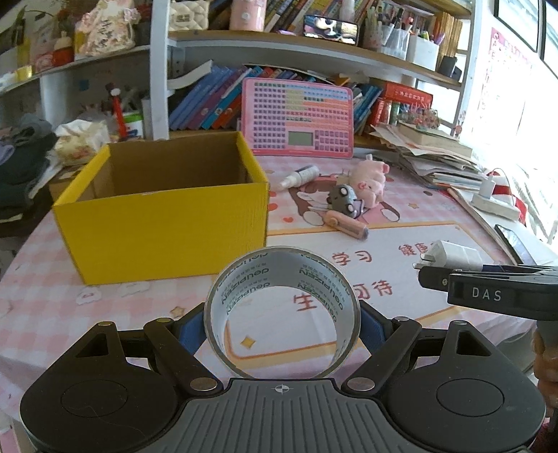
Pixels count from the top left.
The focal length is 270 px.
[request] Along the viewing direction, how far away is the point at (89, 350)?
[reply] 6.8 cm, roughly.
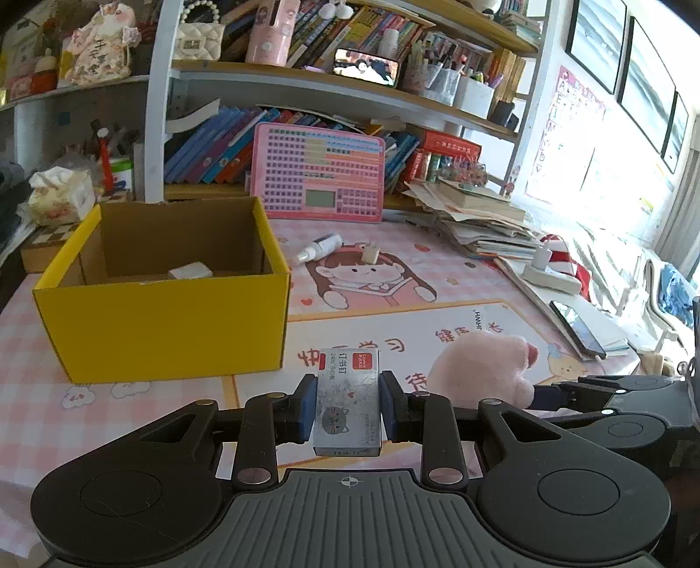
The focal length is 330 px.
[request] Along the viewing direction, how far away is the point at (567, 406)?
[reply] 19.5 cm, roughly.
